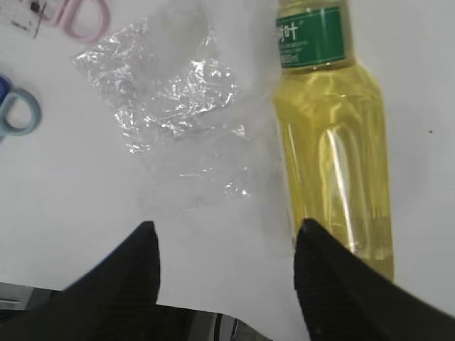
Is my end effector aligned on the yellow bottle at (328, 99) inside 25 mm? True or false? False.
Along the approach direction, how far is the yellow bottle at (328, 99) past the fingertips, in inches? That'd be 3.2 in.
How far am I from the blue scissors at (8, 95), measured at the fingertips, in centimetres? Around 20.8 cm, I'd say.
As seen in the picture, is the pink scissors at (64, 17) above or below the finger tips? The pink scissors at (64, 17) appears above the finger tips in the picture.
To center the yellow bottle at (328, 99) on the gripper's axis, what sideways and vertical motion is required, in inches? Move the gripper 2.2 in to the right and 1.0 in up.
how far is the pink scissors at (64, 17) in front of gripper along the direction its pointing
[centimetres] Close to 15.0 cm.
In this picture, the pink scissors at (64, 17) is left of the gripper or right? Hmm, left.
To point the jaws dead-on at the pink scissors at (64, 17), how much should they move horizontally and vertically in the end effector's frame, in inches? To line the gripper up with the pink scissors at (64, 17) in its own frame, it should move 4.0 in to the left and 2.4 in up.
